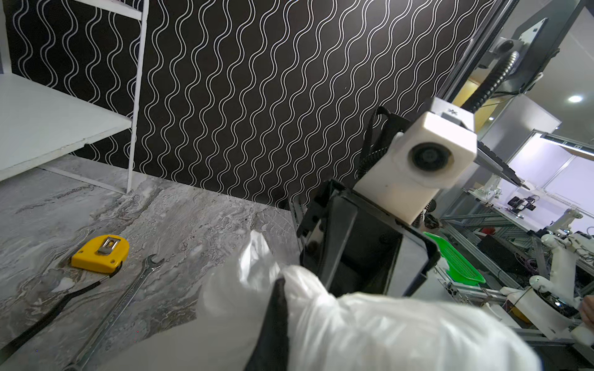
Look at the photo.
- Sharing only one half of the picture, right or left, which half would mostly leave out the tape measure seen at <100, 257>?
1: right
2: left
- 1
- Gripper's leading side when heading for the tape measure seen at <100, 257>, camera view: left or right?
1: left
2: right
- 1
